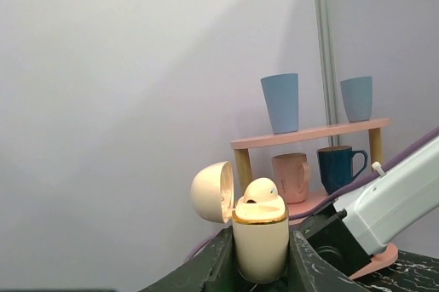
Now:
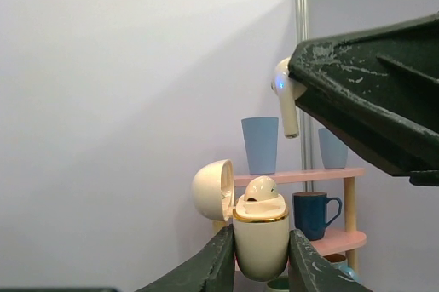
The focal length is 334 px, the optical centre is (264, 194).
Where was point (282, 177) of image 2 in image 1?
[306, 133]
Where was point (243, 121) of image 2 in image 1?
[262, 80]
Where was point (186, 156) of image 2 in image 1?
[209, 121]
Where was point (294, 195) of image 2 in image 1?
[319, 151]
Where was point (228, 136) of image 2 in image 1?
[249, 97]
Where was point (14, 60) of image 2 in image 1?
[39, 42]
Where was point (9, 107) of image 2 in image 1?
[41, 90]
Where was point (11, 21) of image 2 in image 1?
[30, 4]
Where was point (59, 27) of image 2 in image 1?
[74, 4]
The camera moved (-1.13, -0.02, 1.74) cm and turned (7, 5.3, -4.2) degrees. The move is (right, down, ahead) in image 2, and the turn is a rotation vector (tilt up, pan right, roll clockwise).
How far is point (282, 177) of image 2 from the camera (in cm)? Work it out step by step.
In image 1: (306, 133)
Lens distortion: small
Without the rotation = (306, 133) rotated by (-7, -5.3, 4.2) degrees = (277, 177)
Parallax in x = 277 - 282 = -5 px, too small to triangulate
Estimated depth ≈ 67.3 cm
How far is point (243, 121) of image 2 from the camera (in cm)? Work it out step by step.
In image 1: (262, 80)
Lens distortion: small
Without the rotation = (262, 80) rotated by (-7, -5.3, 4.2) degrees = (238, 123)
Parallax in x = 238 - 243 = -5 px, too small to triangulate
Estimated depth ≈ 76.1 cm
